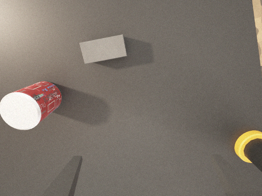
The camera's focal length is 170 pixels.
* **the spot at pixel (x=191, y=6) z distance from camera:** 357 mm.
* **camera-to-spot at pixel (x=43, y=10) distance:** 352 mm.
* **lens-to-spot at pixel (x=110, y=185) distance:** 488 mm.
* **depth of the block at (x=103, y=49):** 324 mm.
